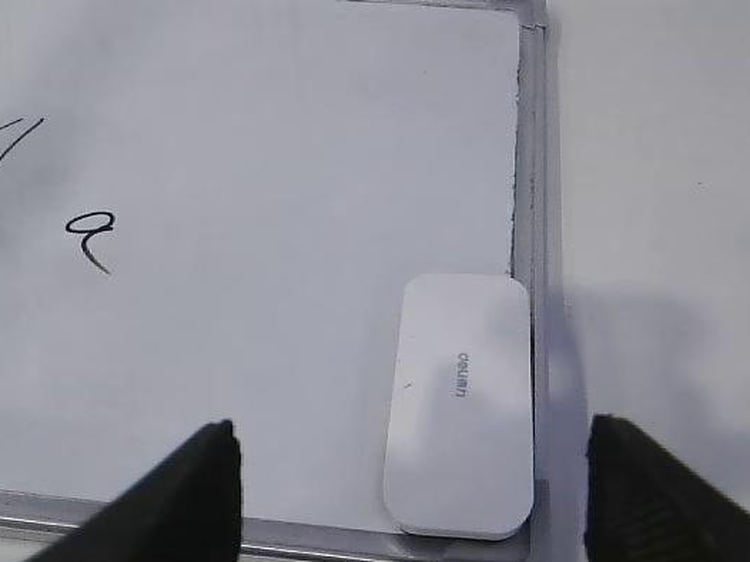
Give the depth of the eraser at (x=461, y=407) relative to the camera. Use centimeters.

Estimated at 30.3 centimeters.

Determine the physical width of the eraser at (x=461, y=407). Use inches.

Looks like 2.4 inches.

